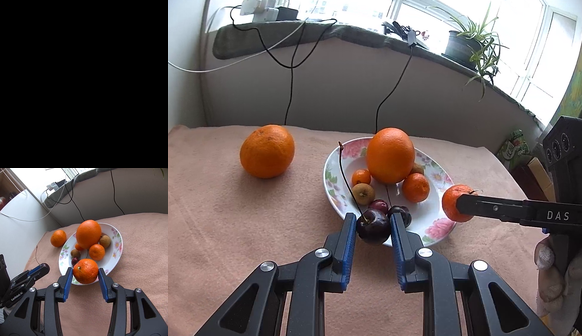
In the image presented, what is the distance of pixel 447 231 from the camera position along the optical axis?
180 mm

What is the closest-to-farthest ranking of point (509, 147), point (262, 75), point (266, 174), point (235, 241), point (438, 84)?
point (235, 241) < point (266, 174) < point (262, 75) < point (438, 84) < point (509, 147)

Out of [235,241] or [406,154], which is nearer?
[235,241]

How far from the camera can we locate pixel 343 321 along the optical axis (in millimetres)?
112

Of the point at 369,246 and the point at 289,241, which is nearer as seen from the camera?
the point at 289,241

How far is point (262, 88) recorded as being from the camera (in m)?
0.338

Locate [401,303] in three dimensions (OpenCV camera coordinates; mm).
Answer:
(25, 127, 135)

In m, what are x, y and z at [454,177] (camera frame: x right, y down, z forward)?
(0.146, 0.017, 0.316)

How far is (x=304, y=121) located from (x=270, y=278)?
42.5cm

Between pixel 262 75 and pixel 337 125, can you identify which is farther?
pixel 337 125

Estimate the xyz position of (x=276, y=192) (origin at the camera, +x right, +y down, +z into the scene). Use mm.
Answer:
(-117, 29, 193)

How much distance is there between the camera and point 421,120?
20.67 inches

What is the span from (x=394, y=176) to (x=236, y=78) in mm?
424

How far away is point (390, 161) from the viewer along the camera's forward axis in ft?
0.699

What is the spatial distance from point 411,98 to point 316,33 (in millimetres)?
297

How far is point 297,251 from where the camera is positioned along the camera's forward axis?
5.99 inches

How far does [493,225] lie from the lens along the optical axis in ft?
0.805

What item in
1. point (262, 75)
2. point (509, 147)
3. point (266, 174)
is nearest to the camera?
point (266, 174)

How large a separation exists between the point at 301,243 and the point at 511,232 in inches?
12.74

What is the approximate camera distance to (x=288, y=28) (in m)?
0.272

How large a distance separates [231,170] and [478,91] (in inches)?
26.66

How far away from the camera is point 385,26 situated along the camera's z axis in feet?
2.014

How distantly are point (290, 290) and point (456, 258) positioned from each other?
0.193 metres
